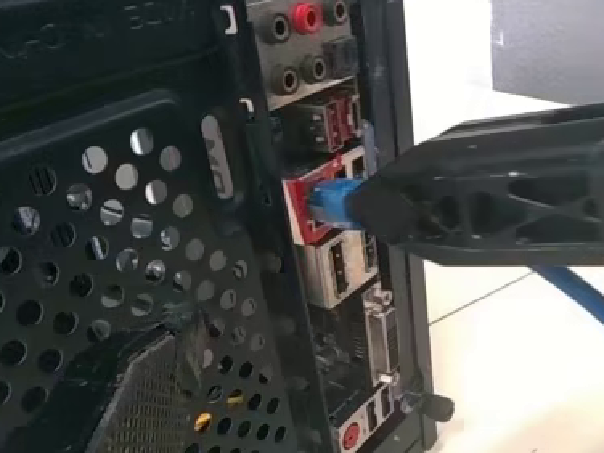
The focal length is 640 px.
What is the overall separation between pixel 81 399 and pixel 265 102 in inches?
3.75

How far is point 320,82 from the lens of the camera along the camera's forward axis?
173mm

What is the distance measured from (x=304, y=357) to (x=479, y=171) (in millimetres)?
85

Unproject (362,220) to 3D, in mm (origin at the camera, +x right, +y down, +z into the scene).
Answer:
(15, -1, 156)

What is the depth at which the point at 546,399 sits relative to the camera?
10.33 inches

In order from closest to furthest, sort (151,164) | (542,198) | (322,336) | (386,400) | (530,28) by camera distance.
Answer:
1. (542,198)
2. (151,164)
3. (322,336)
4. (386,400)
5. (530,28)

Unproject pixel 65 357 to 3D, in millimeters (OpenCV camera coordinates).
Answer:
(-46, 26, 127)

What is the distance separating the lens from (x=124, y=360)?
0.261ft

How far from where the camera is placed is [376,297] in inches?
8.10

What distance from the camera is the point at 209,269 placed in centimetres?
15.2

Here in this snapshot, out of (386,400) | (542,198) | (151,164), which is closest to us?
(542,198)

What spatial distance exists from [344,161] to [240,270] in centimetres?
4.6

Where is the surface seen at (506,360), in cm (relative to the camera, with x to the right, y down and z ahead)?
(9.7, 6.4, 28.9)

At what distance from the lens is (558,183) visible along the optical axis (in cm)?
10.9

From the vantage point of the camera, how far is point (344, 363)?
20.4 cm

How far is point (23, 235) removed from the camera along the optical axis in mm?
118

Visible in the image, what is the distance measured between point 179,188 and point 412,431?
149mm

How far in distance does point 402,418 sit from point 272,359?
0.084 metres

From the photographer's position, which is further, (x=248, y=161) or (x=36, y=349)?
(x=248, y=161)

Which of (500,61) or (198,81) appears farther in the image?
(500,61)

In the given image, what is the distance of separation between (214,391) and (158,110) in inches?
2.81

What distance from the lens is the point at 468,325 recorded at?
319 mm

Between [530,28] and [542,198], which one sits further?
[530,28]
